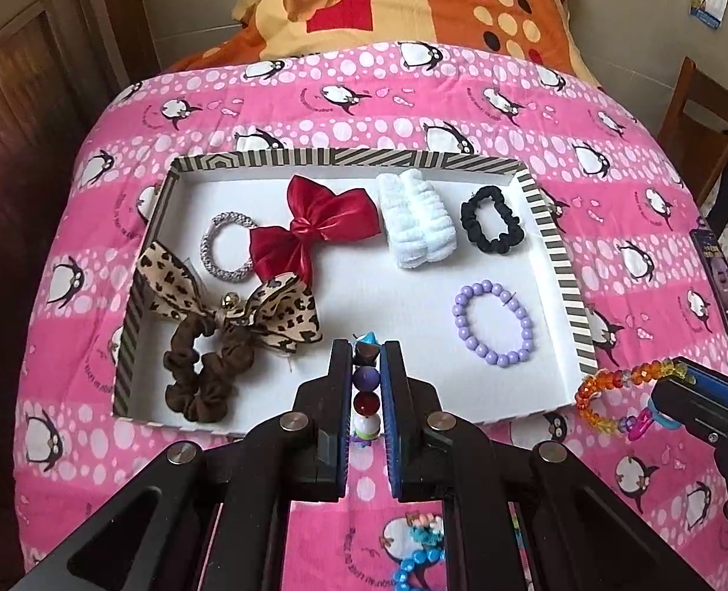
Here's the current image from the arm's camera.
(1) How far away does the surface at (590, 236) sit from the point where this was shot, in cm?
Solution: Roughly 32.1 cm.
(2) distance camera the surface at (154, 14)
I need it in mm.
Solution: About 461 mm.
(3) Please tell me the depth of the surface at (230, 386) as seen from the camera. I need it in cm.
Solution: Somewhere near 22.7 cm.
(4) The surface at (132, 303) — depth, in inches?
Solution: About 8.6 in.
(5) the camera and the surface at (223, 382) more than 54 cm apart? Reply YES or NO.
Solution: NO
